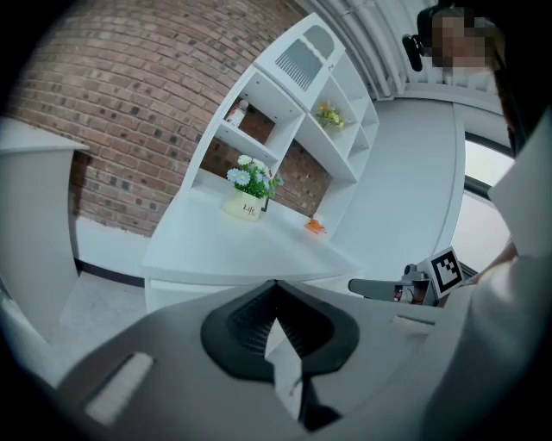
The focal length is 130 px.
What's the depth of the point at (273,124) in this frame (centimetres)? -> 71.7 cm
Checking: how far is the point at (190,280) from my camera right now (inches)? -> 4.4 in
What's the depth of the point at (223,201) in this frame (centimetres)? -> 38.0 cm
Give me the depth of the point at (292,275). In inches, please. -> 8.2 in
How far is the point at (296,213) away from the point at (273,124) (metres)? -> 0.650 m
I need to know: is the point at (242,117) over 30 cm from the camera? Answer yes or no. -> yes
